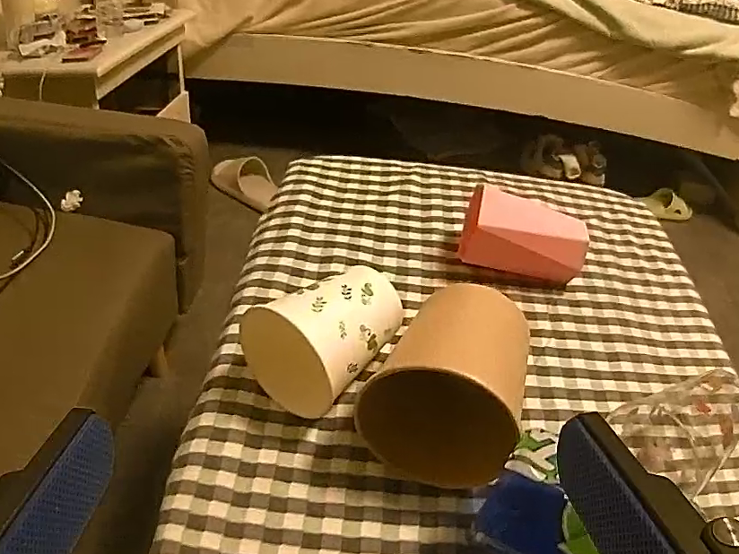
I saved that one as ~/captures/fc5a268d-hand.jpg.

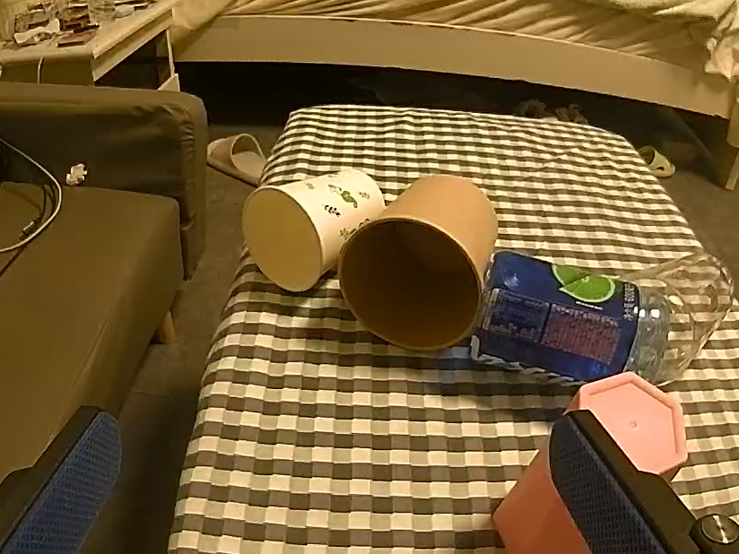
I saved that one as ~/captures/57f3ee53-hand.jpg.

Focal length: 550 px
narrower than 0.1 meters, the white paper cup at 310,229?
yes

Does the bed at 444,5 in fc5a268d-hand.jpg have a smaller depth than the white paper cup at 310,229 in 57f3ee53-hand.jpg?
no

